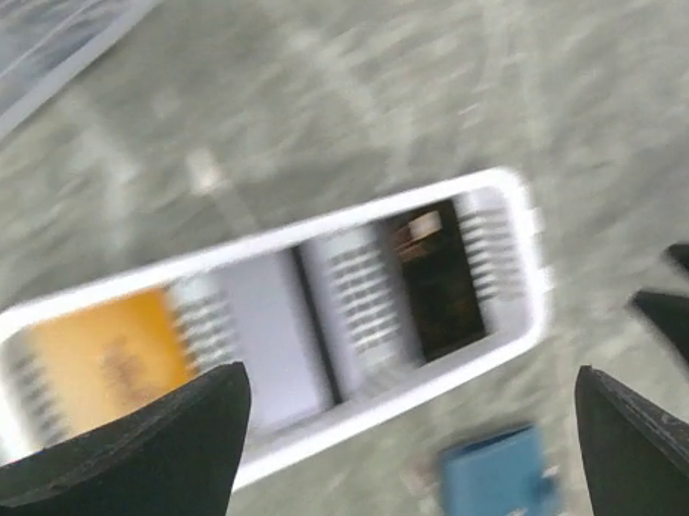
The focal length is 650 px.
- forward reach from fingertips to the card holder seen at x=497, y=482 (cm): 9
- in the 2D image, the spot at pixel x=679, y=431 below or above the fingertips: below
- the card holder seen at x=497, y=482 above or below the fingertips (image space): below
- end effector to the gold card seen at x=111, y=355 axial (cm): 8
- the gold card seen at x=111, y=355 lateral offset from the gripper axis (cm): left: 14
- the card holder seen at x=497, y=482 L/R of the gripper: right
